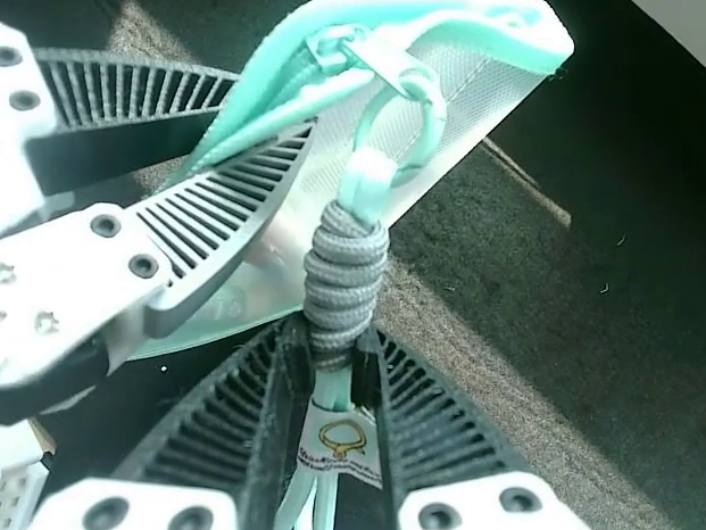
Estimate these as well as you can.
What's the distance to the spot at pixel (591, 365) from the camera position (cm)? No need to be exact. Estimated at 34 cm.
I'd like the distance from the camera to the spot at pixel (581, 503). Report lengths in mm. Roughly 317 mm.
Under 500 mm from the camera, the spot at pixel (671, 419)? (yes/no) Yes.
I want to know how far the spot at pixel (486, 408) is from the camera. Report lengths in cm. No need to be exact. 33 cm.
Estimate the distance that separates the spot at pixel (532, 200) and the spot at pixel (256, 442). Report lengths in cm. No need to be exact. Best guess: 32 cm.
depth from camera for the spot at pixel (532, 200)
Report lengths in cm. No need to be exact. That's 36 cm.
